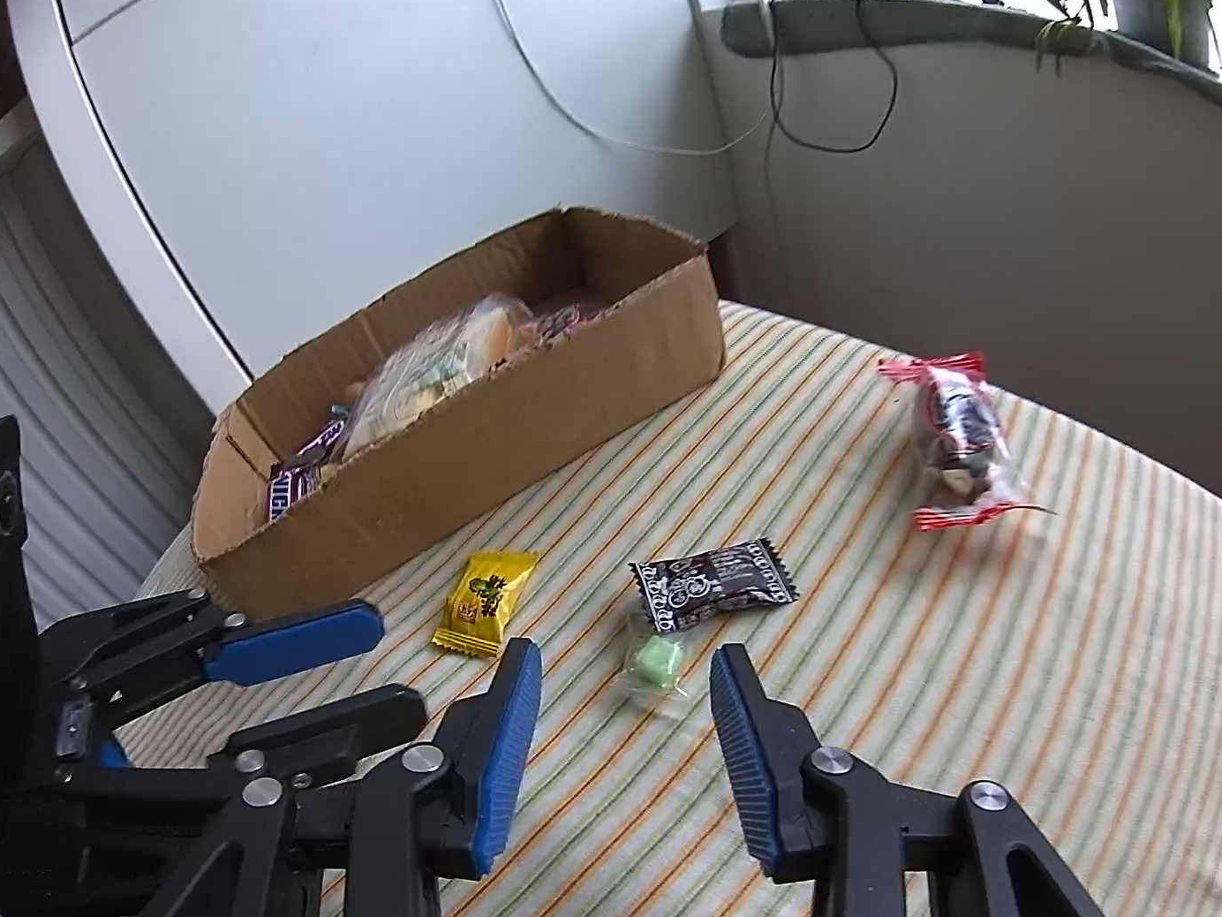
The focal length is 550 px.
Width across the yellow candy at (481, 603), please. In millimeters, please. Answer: 23 mm
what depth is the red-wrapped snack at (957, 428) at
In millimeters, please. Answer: 164 mm
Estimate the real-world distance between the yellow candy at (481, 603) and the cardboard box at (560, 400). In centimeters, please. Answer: 8.4 cm
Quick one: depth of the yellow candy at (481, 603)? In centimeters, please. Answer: 19.3 cm
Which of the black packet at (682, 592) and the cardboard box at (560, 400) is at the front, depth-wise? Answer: the black packet
